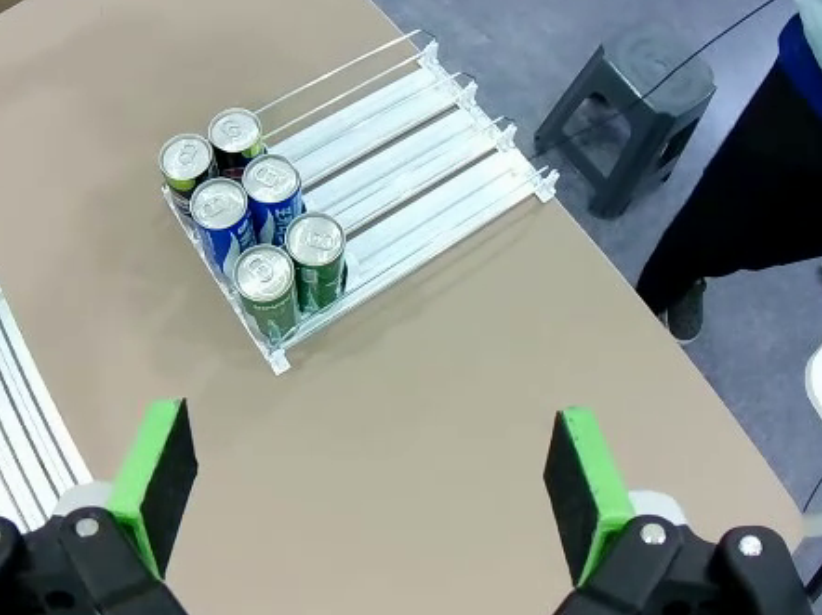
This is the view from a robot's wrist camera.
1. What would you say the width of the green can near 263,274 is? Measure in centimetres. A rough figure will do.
5
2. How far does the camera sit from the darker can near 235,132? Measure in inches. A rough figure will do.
25
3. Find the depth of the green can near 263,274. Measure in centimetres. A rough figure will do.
56
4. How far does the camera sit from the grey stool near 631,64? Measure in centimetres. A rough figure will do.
148
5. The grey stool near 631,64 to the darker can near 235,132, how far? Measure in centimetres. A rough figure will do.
118
